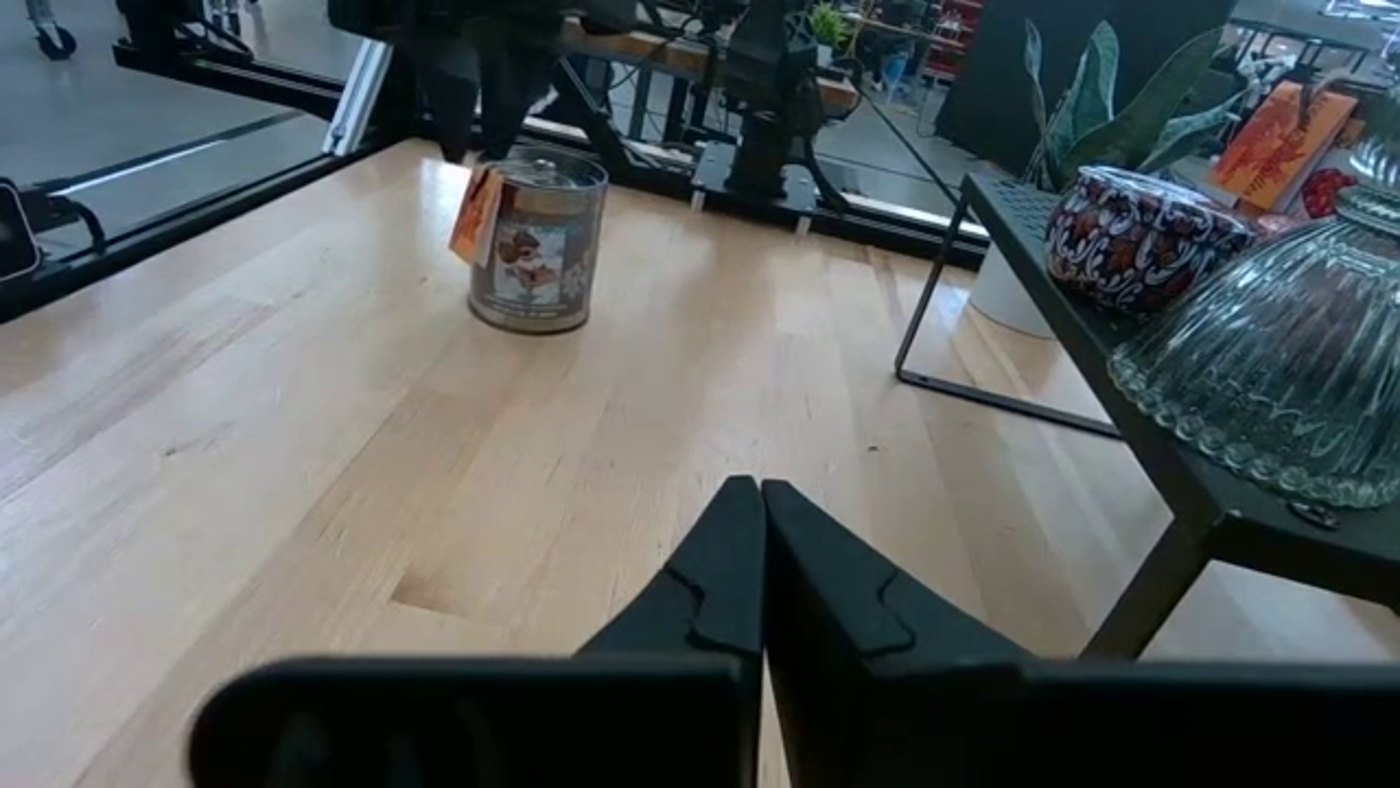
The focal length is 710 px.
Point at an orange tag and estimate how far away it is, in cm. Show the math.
Position in the image: (473, 228)
Edges: (467, 261), (485, 166)
Apparent size = √((485 - 467)² + (261 - 166)²) = 97 px
True size ≈ 5.3 cm
Depth = focal length × true size / apparent size = 710 × 5.3 / 97 = 38.8 cm
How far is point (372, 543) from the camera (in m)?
0.266
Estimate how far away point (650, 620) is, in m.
0.064
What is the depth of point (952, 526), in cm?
35.4
